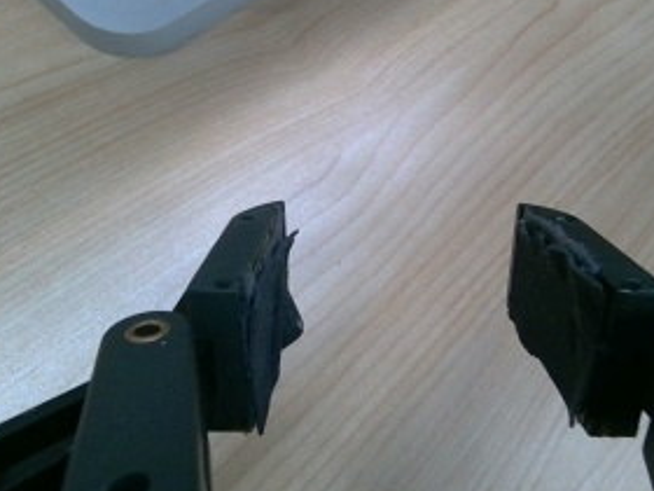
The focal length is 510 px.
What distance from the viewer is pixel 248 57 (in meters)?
0.19

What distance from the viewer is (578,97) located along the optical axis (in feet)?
0.74

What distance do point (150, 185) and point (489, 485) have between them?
14.3 cm

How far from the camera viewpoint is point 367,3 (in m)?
0.22

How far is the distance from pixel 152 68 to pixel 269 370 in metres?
0.14

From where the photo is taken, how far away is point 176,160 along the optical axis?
173 millimetres

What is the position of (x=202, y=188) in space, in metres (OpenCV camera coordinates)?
(-0.042, -0.019, 0.171)

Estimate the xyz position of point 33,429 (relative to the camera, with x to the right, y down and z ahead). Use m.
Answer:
(-0.038, 0.024, 0.068)

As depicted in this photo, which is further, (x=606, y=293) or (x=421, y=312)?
(x=421, y=312)

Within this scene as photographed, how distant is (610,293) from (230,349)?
0.06 metres

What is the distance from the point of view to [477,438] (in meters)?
0.16

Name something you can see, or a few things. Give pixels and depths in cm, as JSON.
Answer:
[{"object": "rack", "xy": [136, 15], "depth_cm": 17.7}]

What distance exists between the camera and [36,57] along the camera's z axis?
17.5 centimetres

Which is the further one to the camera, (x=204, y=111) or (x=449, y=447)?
(x=204, y=111)

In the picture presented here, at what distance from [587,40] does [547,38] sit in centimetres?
2.4

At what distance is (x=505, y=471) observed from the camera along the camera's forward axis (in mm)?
158

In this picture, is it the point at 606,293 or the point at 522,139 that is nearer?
the point at 606,293

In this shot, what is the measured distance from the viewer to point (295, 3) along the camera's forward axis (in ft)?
0.69
